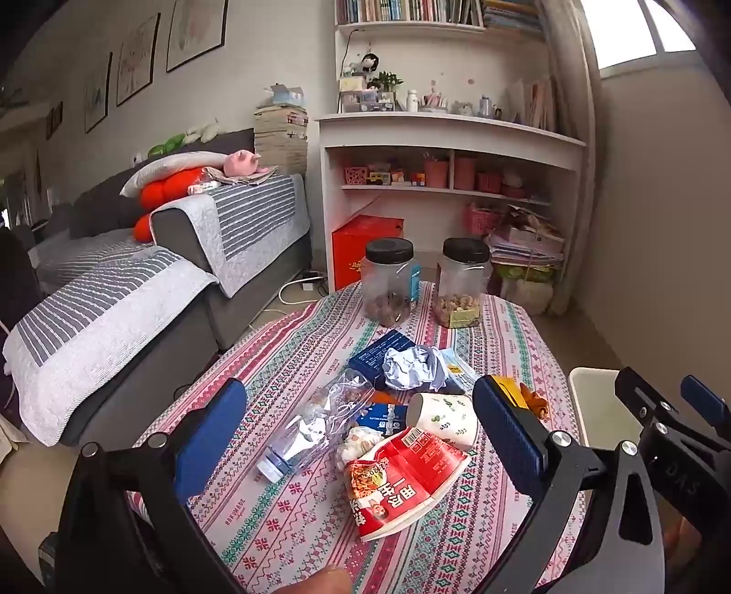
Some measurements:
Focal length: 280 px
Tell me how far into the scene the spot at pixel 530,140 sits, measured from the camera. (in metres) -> 0.724 m
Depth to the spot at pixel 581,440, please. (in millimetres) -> 284 mm
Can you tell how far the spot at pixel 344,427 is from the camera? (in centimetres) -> 33.0 cm
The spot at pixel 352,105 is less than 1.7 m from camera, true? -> yes
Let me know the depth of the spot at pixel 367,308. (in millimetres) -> 598 mm
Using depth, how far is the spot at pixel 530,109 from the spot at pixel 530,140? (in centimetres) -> 32.1 cm
